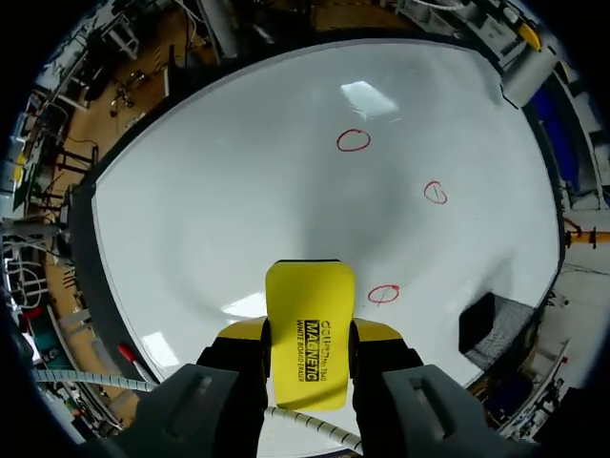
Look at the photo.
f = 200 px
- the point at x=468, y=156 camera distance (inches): 7
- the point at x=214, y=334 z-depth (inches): 7
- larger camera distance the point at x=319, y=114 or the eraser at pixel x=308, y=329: point at x=319, y=114
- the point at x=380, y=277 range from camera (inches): 7
